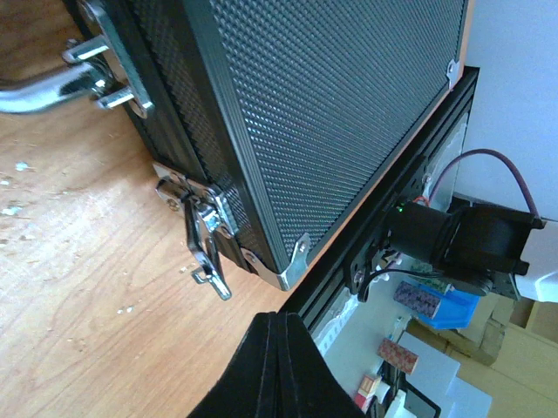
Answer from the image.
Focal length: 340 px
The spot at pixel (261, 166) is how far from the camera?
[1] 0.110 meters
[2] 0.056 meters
1
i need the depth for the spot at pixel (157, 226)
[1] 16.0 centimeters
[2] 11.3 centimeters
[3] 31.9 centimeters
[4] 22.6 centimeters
1
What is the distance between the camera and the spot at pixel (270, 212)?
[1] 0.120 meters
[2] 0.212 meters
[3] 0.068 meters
1
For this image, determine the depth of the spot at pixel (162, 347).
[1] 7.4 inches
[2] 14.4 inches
1
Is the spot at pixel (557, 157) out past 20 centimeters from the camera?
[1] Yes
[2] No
1
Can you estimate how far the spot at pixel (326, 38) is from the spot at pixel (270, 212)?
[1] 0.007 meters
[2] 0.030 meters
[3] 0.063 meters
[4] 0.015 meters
3
